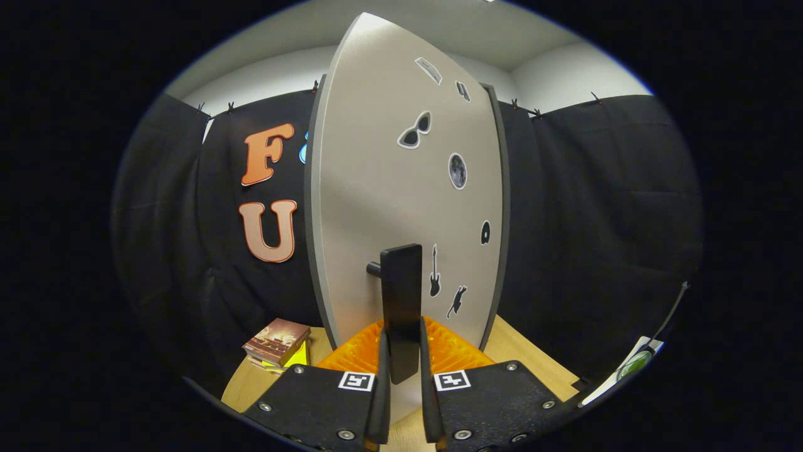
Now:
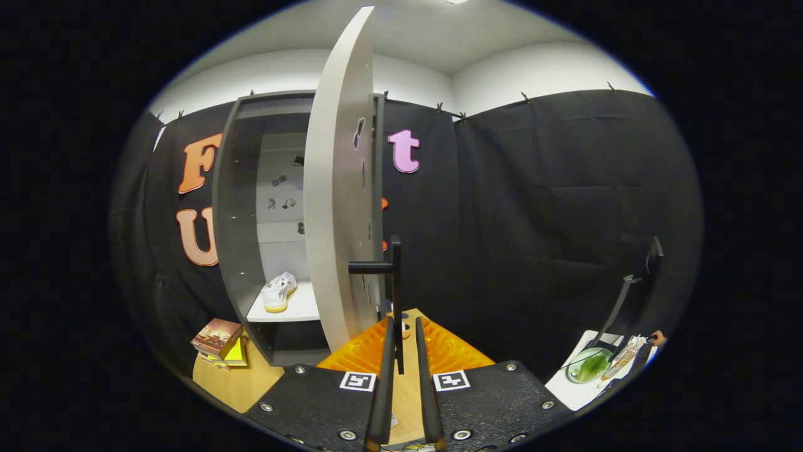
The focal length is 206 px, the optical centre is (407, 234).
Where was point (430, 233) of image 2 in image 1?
[517, 235]
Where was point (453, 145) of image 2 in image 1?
[534, 143]
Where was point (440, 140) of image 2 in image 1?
[521, 137]
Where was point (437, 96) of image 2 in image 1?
[506, 92]
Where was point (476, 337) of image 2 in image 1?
[545, 343]
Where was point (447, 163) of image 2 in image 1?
[531, 161]
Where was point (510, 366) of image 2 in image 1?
on the gripper
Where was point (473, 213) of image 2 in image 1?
[558, 215]
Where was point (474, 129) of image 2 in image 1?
[552, 127]
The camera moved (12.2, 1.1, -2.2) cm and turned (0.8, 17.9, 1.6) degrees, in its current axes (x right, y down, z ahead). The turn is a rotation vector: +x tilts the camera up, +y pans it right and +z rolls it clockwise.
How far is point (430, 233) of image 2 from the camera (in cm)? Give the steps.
Same point in image 1: (517, 235)
Lens distortion: too large to triangulate
Estimated depth ≈ 108.5 cm
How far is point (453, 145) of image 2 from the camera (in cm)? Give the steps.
Same point in image 1: (534, 143)
Lens distortion: too large to triangulate
Estimated depth ≈ 109.6 cm
